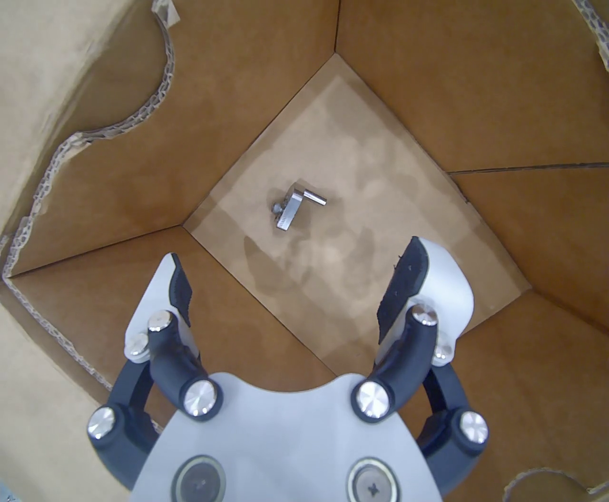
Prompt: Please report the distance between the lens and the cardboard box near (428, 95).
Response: 14 cm

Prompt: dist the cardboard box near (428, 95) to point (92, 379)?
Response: 24 cm

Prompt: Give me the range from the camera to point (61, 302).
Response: 11 cm

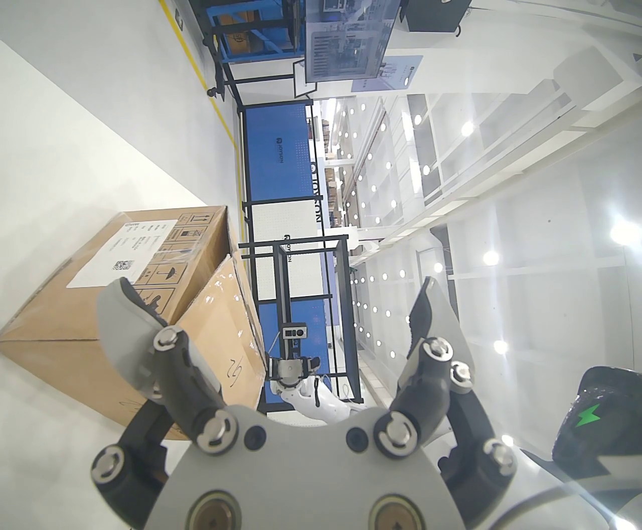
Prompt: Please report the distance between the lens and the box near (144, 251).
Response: 27 cm

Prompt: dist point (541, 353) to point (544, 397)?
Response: 72 cm

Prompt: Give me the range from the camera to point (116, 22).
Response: 107 cm

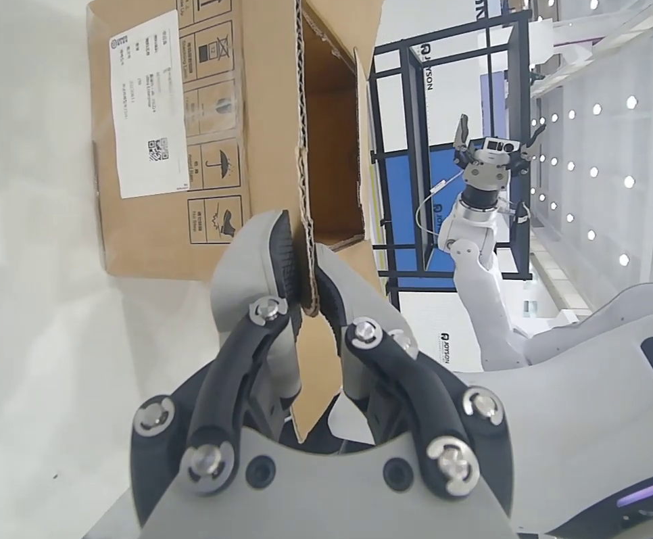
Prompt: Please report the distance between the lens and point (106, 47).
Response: 23 cm

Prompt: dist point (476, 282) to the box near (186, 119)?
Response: 58 cm

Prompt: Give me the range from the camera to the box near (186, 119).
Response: 21 cm

